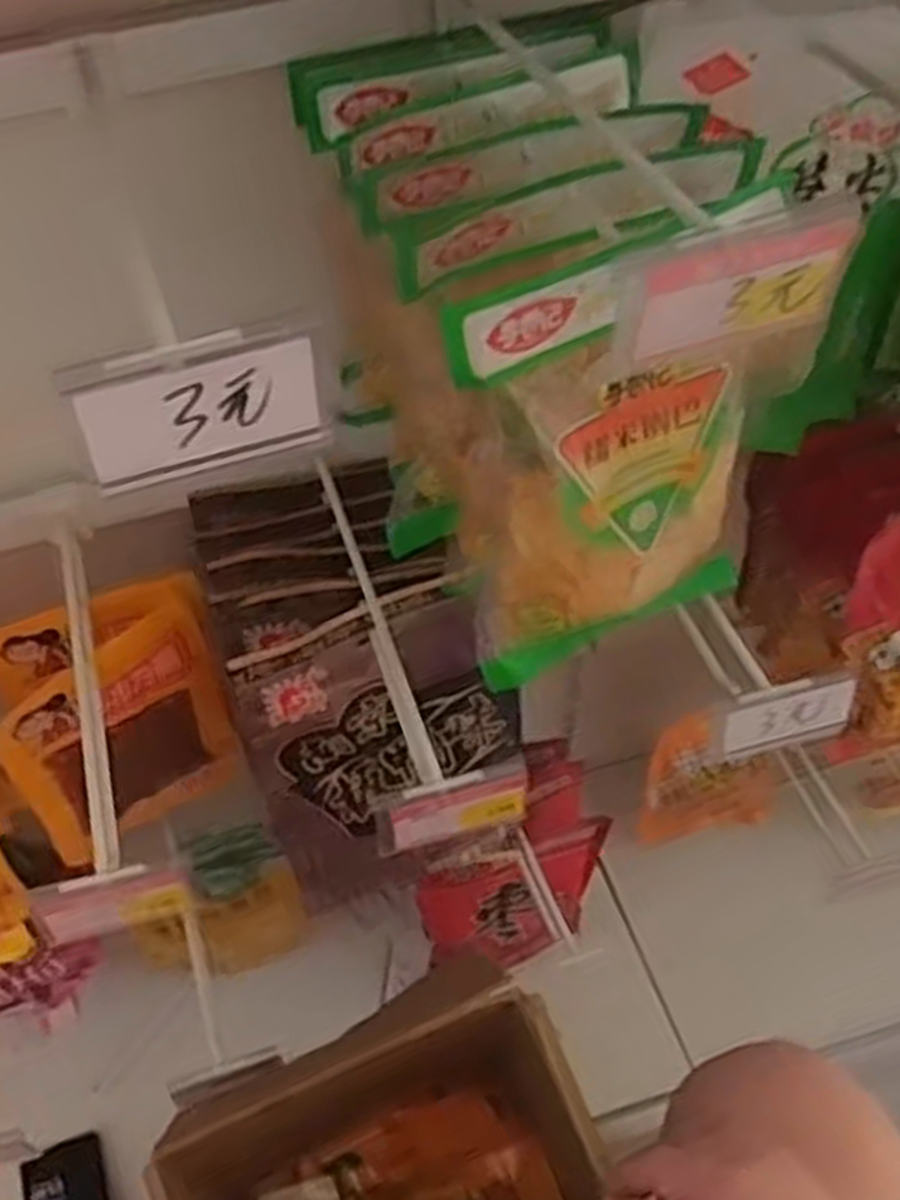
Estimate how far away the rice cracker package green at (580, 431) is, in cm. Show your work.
Endpoints: (586, 256), (586, 646)
Actual span ≈ 16.6 cm
Apparent span = 646 - 256 = 390 px
Focal length ≈ 1100 px
Distance from the camera = focal length × actual span / apparent span = 1100 × 16.6 / 390 = 46.8 cm
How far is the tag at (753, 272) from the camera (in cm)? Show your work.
Endpoints: (615, 328), (854, 247)
Actual span ≈ 8.2 cm
Apparent span = √((854 - 615)² + (328 - 247)²) = 252 px
Distance from the camera = focal length × actual span / apparent span = 1100 × 8.2 / 252 = 35.8 cm
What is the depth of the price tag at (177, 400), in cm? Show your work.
Endpoints: (76, 432), (321, 373)
Actual span ≈ 7.6 cm
Apparent span = √((321 - 76)² + (432 - 373)²) = 252 px
Distance from the camera = focal length × actual span / apparent span = 1100 × 7.6 / 252 = 33.2 cm
